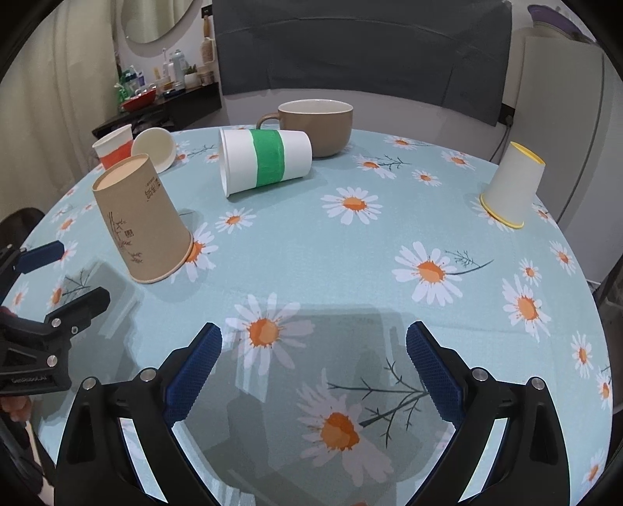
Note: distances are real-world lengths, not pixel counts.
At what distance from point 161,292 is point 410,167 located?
325 millimetres

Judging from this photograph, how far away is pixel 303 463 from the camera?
0.294 ft

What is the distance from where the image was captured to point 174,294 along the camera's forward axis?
0.160 meters

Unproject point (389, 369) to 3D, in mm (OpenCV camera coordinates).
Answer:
(47, 65, 125)

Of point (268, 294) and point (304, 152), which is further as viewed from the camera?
point (304, 152)

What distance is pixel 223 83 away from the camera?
2.603 ft

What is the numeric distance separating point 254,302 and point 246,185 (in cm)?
12.3

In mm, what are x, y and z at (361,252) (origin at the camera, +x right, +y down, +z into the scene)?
(41, -5, 187)

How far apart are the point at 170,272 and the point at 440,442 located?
0.223m

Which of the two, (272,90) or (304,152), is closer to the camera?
(304,152)

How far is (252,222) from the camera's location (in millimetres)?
212

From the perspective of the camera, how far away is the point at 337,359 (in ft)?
0.430

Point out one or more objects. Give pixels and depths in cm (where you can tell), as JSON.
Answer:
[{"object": "yellow-rimmed cup", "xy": [512, 185]}, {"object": "brown mug", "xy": [317, 125], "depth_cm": 24.9}, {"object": "green band", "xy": [267, 162]}]

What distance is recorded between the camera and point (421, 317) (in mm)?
147

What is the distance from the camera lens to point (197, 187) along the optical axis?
261 millimetres

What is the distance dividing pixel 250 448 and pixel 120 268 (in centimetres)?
19.4

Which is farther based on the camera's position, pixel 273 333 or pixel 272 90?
pixel 272 90

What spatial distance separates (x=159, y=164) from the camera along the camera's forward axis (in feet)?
0.984
